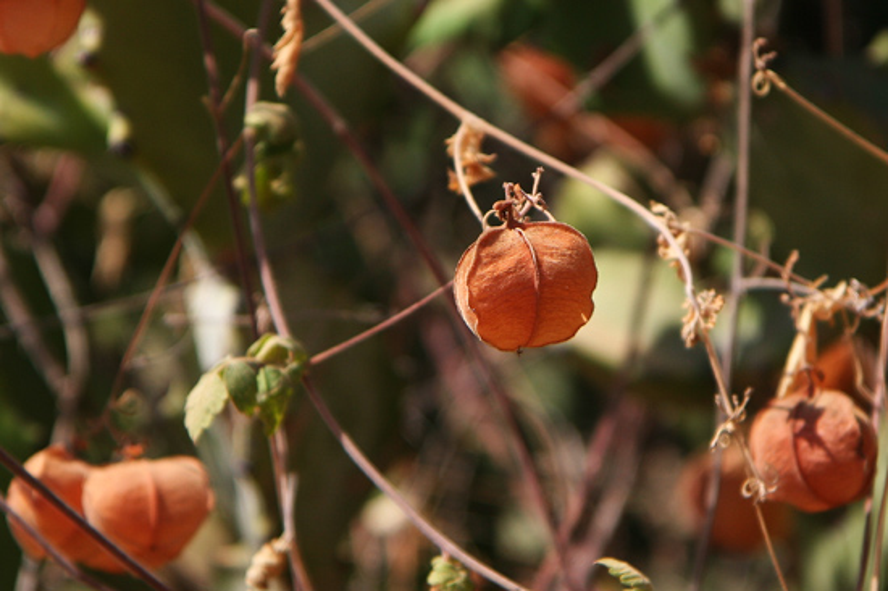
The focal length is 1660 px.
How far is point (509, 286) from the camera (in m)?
0.29
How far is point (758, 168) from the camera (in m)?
0.45
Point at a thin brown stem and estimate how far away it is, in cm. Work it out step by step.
Location: (167, 273)
Endpoints: (105, 412), (238, 138)
Size in pixels = sqrt((238 - 105)^2 + (412 - 138)^2) = 305 px
True size ≈ 6.9 cm
Distance = focal length * true size / size in pixels = 1660 * 6.9 / 305 = 37.6 cm
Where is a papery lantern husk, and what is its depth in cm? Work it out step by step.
Location: (527, 285)
Endpoints: (457, 305), (594, 264)
Size in pixels = sqrt((594 - 457)^2 + (305 - 264)^2) = 143 px
True size ≈ 2.5 cm
Distance = focal length * true size / size in pixels = 1660 * 2.5 / 143 = 29.0 cm
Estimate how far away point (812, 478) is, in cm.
32.8
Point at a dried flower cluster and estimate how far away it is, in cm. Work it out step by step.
Location: (469, 159)
Endpoints: (465, 125), (470, 186)
Size in pixels = sqrt((470 - 465)^2 + (186 - 125)^2) = 61 px
True size ≈ 1.3 cm
Distance = focal length * true size / size in pixels = 1660 * 1.3 / 61 = 35.4 cm
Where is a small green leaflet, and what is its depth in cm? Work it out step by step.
Location: (205, 402)
Endpoints: (191, 440), (217, 367)
Size in pixels = sqrt((217 - 191)^2 + (440 - 367)^2) = 77 px
True size ≈ 1.5 cm
Distance = focal length * true size / size in pixels = 1660 * 1.5 / 77 = 32.3 cm
